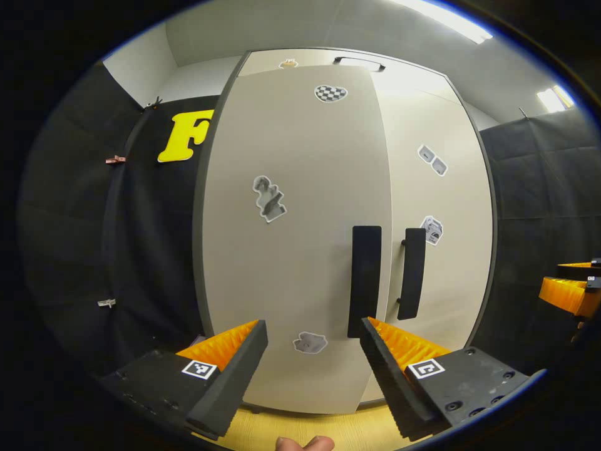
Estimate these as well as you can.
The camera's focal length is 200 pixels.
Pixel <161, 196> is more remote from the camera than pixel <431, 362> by 648 mm.
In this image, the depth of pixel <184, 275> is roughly 712 mm.
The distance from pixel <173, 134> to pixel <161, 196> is 346 mm.
